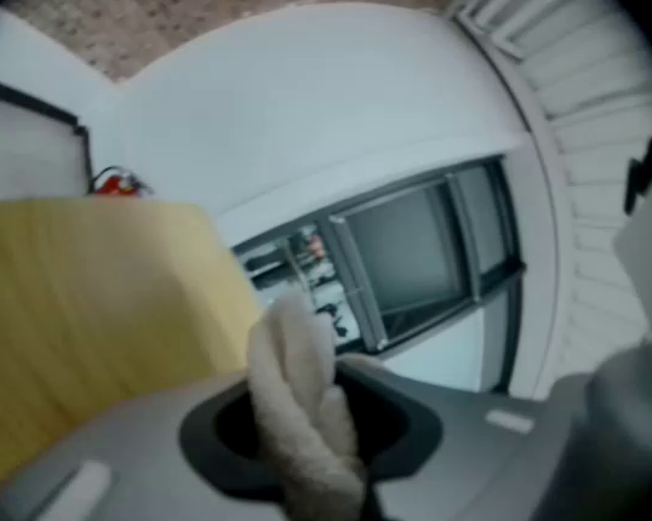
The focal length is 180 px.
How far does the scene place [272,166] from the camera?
63.9 cm

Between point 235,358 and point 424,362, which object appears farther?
point 424,362

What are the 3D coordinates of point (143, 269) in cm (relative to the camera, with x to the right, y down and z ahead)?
(-21.1, 0.7, 15.4)

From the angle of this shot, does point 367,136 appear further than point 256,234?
No

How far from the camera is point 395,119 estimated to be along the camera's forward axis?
66.9cm

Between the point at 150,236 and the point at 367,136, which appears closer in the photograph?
the point at 150,236

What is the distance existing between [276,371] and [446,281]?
149.5 centimetres

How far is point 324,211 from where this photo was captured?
0.94m

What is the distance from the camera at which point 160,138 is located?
0.55 meters

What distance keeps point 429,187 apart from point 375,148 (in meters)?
0.60

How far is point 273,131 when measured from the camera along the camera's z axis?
0.62 metres

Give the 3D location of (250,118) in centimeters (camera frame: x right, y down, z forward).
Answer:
(-29.2, -58.3, 60.3)

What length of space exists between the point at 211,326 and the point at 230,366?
70 mm

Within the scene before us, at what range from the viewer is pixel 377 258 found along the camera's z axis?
123.7 centimetres

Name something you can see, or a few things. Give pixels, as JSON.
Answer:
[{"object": "cloth", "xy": [307, 423]}]

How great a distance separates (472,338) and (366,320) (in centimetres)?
94.2

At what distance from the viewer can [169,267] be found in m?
0.20

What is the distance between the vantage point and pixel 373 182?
2.493 feet
